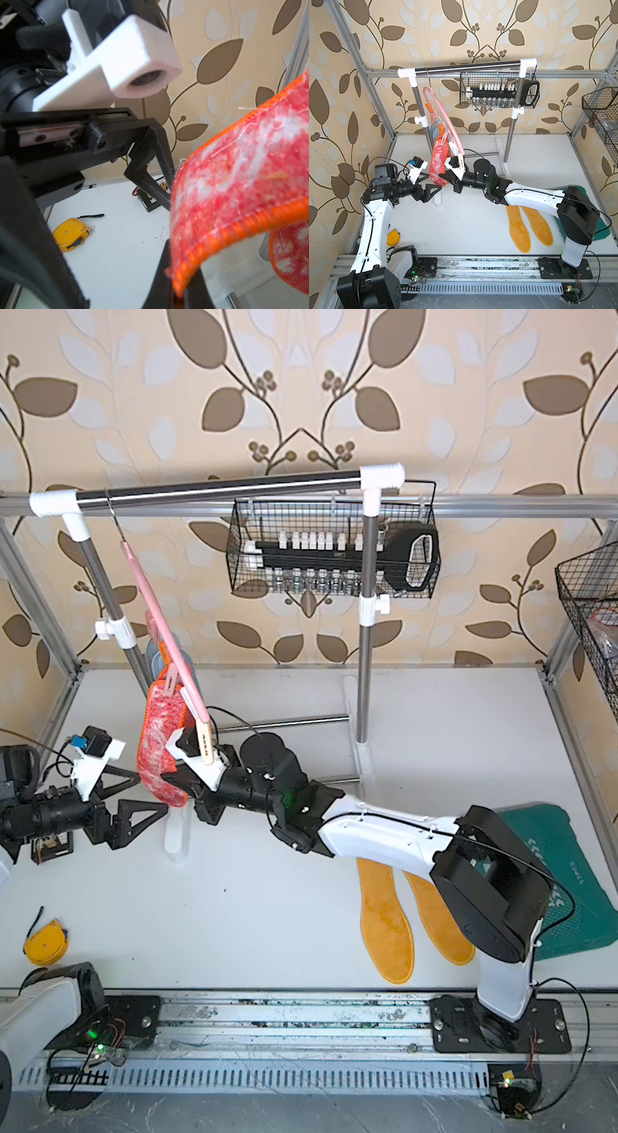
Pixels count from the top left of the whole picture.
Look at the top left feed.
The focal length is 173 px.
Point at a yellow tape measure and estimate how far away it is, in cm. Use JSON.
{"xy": [70, 233], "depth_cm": 35.3}
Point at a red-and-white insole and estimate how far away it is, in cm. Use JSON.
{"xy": [287, 174], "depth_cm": 5.8}
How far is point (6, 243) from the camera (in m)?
0.077
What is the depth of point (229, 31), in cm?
44.9
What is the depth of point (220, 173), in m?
0.073
